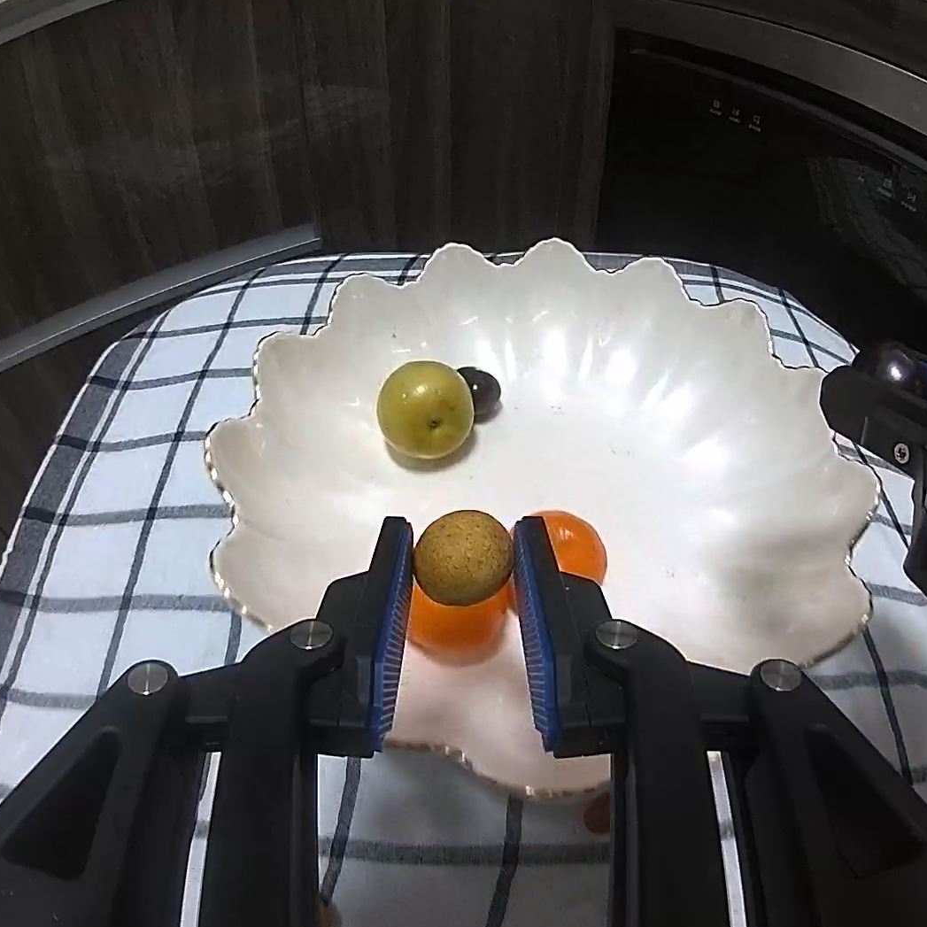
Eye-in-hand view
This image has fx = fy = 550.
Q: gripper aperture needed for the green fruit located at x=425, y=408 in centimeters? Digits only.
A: 4.7
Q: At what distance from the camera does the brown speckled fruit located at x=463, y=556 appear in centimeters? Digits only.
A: 11.3
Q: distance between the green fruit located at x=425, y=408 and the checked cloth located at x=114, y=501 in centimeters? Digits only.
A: 18.5
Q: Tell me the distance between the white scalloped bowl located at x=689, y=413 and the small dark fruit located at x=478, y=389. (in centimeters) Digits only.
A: 12.0
